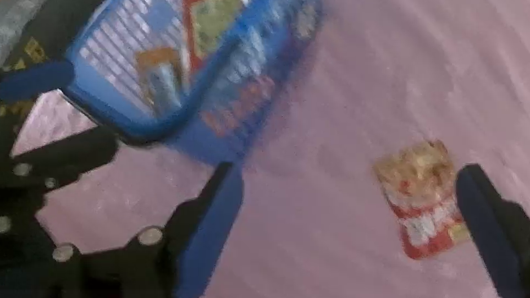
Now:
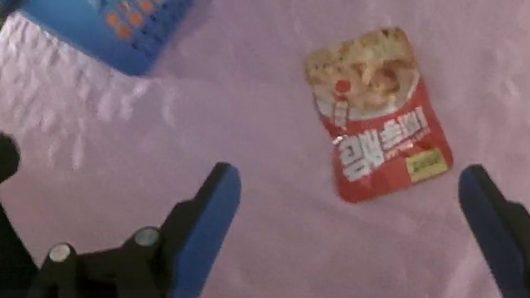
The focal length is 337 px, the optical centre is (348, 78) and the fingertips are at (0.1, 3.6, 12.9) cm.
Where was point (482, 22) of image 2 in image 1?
[496, 131]
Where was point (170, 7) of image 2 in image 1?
[256, 115]
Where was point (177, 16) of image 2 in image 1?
[260, 121]
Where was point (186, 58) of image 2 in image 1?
[277, 159]
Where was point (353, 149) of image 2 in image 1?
[415, 226]
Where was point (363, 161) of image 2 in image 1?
[422, 233]
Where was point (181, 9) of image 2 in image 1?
[263, 115]
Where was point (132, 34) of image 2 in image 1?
[229, 137]
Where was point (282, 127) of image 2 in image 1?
[363, 213]
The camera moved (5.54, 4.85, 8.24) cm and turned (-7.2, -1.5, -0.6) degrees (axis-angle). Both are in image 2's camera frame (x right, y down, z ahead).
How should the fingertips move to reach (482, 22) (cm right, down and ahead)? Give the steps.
In image 1: (496, 131)
Lens distortion: too large to triangulate
Depth by eye ≈ 19.9 cm
Right of the camera ≈ 8.5 cm
Down from the camera ≈ -3.5 cm
Offset = (right, down, depth) - fingertips = (8.5, -3.5, 19.9) - (0.1, 3.6, 12.9) = (8.4, -7.1, 7.0) cm
Between the fingers? no
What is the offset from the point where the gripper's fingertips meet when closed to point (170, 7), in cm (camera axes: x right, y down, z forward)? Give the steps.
In image 1: (256, 115)
Lens distortion: too large to triangulate
Depth by eye ≈ 21.6 cm
Right of the camera ≈ -12.9 cm
Down from the camera ≈ -5.1 cm
Offset = (right, down, depth) - fingertips = (-12.9, -5.1, 21.6) - (0.1, 3.6, 12.9) = (-13.0, -8.7, 8.7) cm
Between the fingers? no
